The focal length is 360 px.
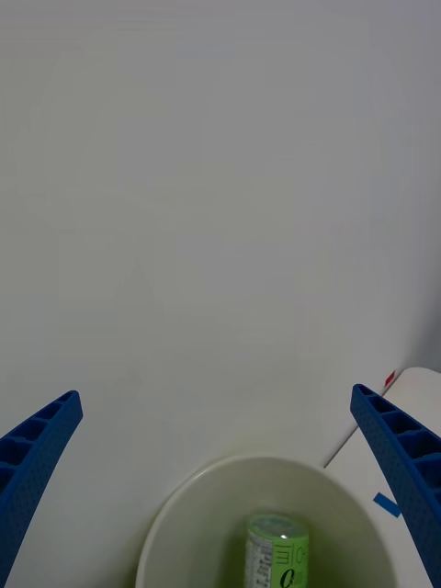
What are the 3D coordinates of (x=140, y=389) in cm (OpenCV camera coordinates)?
(-6.5, 7.6, 29.5)

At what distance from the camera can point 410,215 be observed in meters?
0.521

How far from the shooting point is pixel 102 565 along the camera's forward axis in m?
0.316

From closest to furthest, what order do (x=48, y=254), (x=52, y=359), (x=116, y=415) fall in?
(x=48, y=254), (x=52, y=359), (x=116, y=415)

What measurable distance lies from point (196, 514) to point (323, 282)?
284mm

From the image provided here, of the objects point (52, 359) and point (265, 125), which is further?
point (265, 125)

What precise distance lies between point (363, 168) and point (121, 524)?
434 mm

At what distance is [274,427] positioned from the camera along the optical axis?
1.460 feet

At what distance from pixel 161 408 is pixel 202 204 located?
0.178 metres

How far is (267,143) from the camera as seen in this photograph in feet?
0.979

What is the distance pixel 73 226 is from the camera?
22.2 cm

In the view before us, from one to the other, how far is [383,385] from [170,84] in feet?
1.962

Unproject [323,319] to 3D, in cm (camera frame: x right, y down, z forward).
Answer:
(13.0, 2.9, 44.8)

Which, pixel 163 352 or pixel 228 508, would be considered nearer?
pixel 163 352

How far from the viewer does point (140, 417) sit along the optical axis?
0.303 m

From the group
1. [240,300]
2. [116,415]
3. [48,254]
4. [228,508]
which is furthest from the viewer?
[228,508]

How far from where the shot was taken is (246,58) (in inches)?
10.21

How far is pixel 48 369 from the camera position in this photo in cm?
23.8

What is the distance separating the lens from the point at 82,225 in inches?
8.87

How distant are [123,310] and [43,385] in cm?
7.2

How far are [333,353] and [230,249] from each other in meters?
0.257

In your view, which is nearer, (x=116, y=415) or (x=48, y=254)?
(x=48, y=254)

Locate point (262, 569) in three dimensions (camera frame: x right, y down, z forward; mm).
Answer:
(40, 252, 330)
